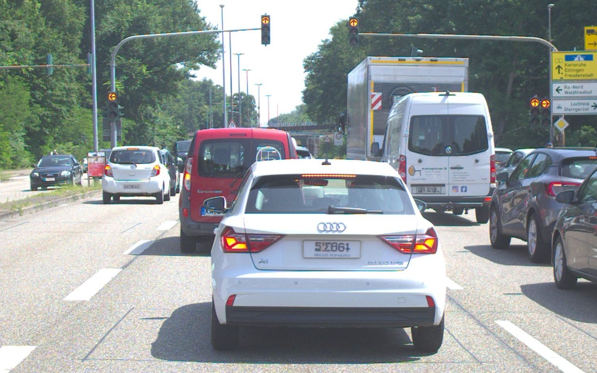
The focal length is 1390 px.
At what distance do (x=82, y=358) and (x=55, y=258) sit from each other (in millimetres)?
8786

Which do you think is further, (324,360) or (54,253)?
(54,253)

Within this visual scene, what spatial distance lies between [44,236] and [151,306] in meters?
10.1

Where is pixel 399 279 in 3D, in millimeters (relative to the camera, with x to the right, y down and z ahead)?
(699, 638, 9626)

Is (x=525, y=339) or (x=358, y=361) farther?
(x=525, y=339)

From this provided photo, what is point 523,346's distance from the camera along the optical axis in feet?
35.9

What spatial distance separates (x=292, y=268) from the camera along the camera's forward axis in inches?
381

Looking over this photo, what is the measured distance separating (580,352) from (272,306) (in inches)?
97.7

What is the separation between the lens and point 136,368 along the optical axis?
9575 millimetres

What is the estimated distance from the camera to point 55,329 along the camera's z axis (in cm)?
1144

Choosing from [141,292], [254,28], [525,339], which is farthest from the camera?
[254,28]

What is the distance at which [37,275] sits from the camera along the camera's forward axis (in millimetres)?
15970

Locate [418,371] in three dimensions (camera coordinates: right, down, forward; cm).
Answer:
(81, 125, 949)

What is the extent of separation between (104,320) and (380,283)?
3306 mm

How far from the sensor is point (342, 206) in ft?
31.9

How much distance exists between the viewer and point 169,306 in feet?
43.3

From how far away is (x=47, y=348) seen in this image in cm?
1039

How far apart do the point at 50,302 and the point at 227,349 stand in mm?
3894

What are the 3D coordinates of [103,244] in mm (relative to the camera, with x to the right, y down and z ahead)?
(-2977, 886, 21159)

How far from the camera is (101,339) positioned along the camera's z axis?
1094 centimetres

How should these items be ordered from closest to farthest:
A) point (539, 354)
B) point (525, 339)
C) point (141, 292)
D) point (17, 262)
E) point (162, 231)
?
1. point (539, 354)
2. point (525, 339)
3. point (141, 292)
4. point (17, 262)
5. point (162, 231)

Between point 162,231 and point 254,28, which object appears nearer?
point 162,231

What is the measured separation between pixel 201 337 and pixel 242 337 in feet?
4.40
